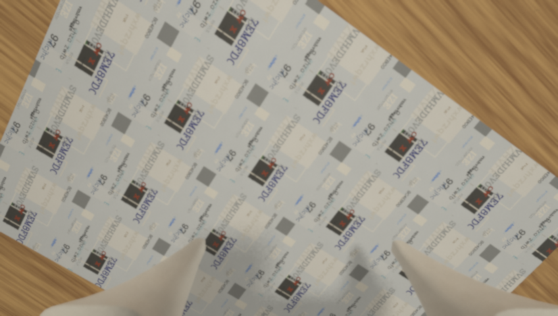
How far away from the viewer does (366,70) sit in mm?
144

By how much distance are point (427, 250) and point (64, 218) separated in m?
0.216

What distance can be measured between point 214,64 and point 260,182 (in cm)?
6.7

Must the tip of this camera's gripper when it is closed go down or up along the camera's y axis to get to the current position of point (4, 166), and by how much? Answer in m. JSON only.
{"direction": "up", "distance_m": 0.032}

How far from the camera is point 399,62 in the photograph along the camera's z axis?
0.142m

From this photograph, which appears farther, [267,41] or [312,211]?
[312,211]

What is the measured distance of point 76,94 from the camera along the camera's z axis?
0.152 metres

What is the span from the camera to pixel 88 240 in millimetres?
172

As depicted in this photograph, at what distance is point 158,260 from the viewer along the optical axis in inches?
6.85

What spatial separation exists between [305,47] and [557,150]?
0.144 metres

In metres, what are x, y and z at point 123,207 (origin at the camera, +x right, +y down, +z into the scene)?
(-0.091, 0.029, 0.166)

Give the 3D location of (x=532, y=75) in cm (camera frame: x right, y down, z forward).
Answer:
(12.7, -4.1, 14.2)

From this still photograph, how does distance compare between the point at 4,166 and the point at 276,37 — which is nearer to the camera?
the point at 276,37

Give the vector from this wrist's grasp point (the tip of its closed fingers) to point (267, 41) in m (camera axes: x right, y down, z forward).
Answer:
(-0.014, -0.095, 0.023)

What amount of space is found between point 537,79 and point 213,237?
0.192m

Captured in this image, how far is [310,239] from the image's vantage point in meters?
0.167

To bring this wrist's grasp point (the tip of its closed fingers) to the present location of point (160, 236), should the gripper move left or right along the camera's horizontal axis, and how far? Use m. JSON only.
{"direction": "left", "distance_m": 0.080}

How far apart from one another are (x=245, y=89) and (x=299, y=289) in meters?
0.124

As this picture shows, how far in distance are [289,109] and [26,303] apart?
212 millimetres

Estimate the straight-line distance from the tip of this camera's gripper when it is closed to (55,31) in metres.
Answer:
0.161

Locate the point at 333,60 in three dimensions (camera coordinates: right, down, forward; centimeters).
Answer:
(2.8, -4.9, 14.3)

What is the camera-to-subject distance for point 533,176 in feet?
0.505

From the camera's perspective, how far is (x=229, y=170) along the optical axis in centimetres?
15.9

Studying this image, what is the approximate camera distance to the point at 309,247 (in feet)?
0.552

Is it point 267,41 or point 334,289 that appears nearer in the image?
point 267,41
